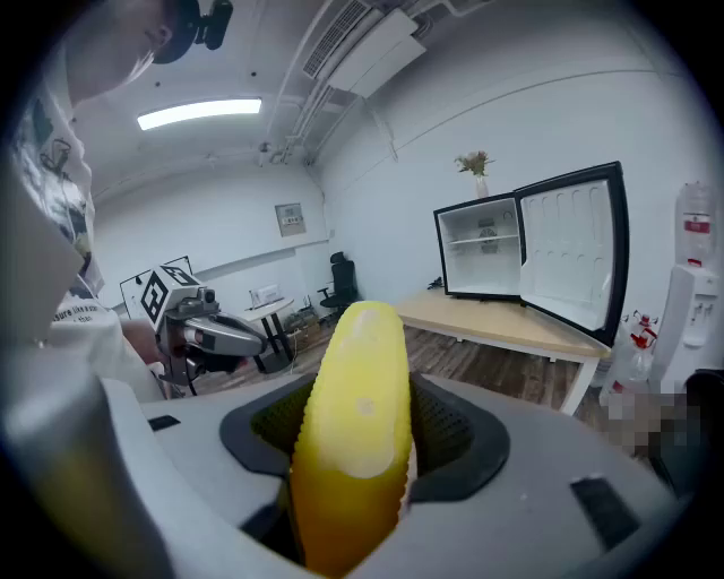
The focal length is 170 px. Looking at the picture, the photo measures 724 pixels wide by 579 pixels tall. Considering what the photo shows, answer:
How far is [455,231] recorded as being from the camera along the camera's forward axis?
0.892 m

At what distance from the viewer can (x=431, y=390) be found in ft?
0.273

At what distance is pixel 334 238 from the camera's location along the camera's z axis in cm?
312.5

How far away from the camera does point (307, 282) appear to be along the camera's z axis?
2.991m

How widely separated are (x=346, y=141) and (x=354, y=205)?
0.991 metres

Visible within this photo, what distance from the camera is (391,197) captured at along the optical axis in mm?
1856

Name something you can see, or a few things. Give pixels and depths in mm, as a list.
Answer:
- corn [352, 418]: 79 mm

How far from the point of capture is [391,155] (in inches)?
64.25

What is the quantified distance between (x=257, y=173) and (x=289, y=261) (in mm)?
1670

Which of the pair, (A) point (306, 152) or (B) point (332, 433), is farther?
(A) point (306, 152)

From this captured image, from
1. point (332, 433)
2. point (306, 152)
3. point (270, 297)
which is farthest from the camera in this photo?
point (306, 152)

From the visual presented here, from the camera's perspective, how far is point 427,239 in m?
1.696

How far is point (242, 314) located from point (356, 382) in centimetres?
235.0

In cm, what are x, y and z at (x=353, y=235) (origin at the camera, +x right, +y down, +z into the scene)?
(-15.8, -84.8, 265.8)

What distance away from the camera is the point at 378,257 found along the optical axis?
2.383 metres

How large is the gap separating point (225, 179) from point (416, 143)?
2.853 meters

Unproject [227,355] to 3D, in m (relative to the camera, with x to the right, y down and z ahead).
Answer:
(-0.176, 0.087, 0.180)
